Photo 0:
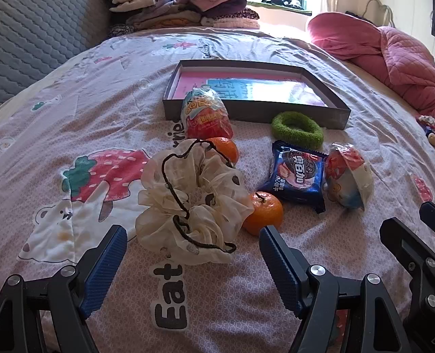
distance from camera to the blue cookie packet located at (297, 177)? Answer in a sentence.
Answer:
It's 19.2 centimetres away.
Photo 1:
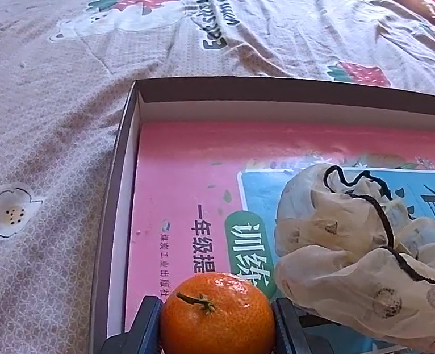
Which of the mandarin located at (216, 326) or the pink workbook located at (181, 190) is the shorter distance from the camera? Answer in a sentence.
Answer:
The mandarin is closer to the camera.
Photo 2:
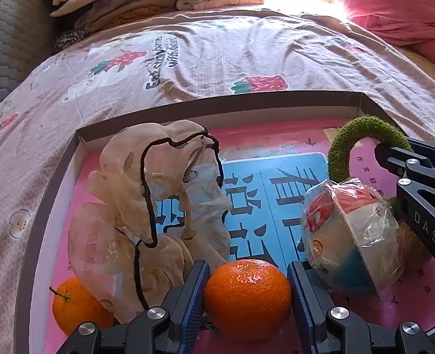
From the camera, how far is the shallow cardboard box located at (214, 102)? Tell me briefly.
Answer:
Roughly 21.9 centimetres from the viewpoint.
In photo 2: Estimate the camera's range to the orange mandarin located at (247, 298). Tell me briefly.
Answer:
8.6 centimetres from the camera.
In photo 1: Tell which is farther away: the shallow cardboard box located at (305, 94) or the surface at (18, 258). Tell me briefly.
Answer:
Probably the shallow cardboard box located at (305, 94).
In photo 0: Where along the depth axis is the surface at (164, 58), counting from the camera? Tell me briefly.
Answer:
50.9 centimetres, roughly.
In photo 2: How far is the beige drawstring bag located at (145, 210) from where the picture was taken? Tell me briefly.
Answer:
Somewhere near 10.3 centimetres.
